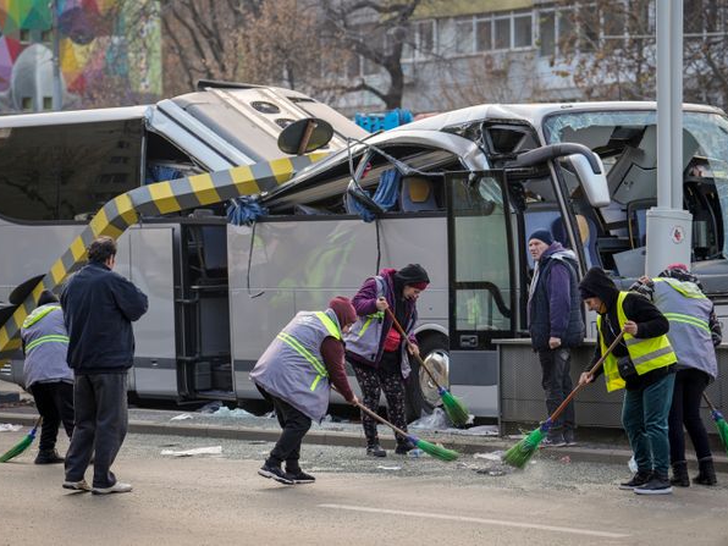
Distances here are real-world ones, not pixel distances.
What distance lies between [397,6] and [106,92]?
35.1ft

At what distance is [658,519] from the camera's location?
9.21 meters

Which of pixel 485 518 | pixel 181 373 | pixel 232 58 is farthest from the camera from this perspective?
pixel 232 58

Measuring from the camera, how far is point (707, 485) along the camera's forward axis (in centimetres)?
1062

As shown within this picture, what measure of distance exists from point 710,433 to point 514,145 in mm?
3854

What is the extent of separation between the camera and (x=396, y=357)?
12819mm

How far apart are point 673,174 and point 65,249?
903 cm

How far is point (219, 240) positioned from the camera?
57.1 ft

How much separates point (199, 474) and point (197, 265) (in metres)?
6.01

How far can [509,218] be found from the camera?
13976 mm

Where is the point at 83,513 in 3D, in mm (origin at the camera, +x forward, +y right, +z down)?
(9715, -1812, 1556)

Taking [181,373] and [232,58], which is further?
[232,58]

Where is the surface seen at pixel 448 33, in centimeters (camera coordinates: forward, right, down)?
(4664, 264, -744)

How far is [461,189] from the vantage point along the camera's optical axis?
46.9 feet

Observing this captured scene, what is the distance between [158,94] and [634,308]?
1623 inches

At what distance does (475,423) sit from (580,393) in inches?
82.4

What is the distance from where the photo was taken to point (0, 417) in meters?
16.2

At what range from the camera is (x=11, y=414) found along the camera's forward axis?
1632 cm

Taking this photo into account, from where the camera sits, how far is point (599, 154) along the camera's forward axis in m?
14.7

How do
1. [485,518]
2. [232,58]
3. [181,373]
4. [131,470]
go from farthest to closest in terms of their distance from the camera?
[232,58]
[181,373]
[131,470]
[485,518]

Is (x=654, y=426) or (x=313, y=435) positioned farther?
(x=313, y=435)

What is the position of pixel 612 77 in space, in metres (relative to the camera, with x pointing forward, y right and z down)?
(31.84, 5.28, -4.15)

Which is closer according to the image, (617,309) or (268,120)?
(617,309)
